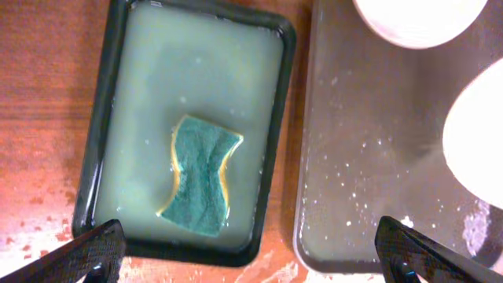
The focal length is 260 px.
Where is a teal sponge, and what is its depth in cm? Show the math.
Pixel: (200, 174)
Edges: (189, 230), (211, 123)
Size in pixels = sqrt((211 - 189)**2 + (230 - 123)**2) = 109 px
Actual size ~ 11.7 cm
Distance from the camera = focal length * actual size / size in pixels = 260 * 11.7 / 109 = 27.9 cm
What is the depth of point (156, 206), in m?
0.290
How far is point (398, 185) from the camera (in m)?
0.338
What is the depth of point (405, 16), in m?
0.327
